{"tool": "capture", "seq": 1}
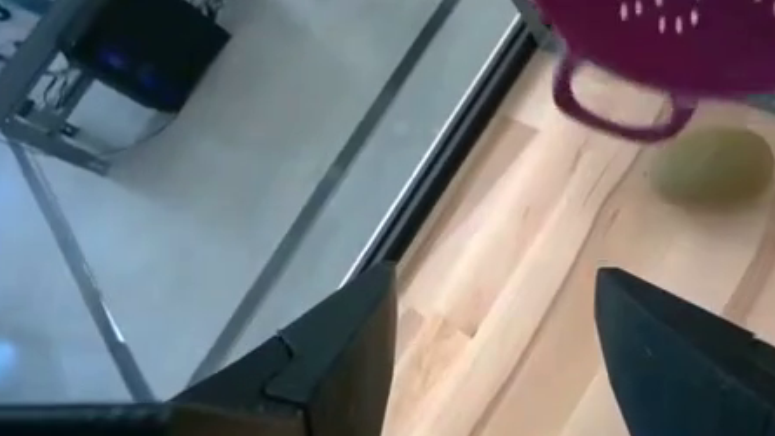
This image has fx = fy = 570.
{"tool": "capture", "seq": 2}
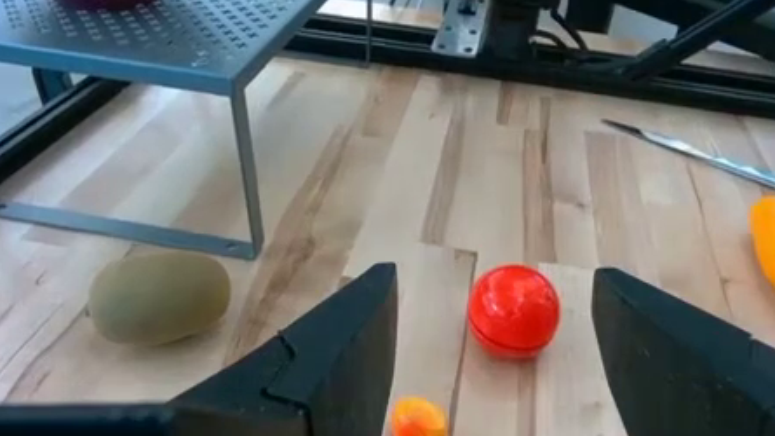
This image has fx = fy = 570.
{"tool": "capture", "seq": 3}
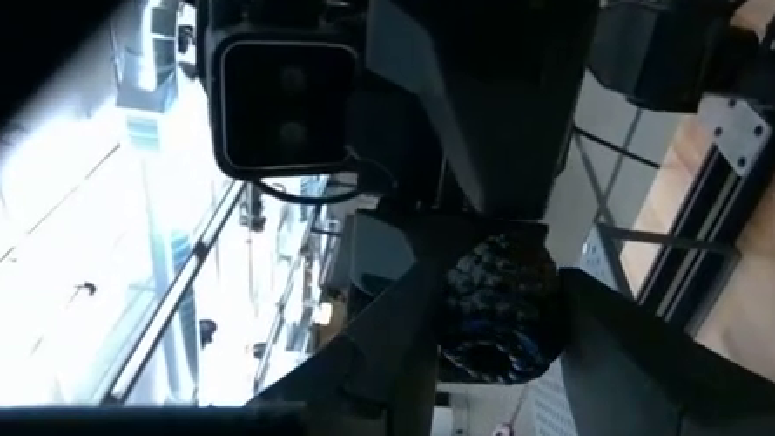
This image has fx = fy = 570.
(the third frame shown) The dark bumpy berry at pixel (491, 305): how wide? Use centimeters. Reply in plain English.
Maybe 2 centimeters.
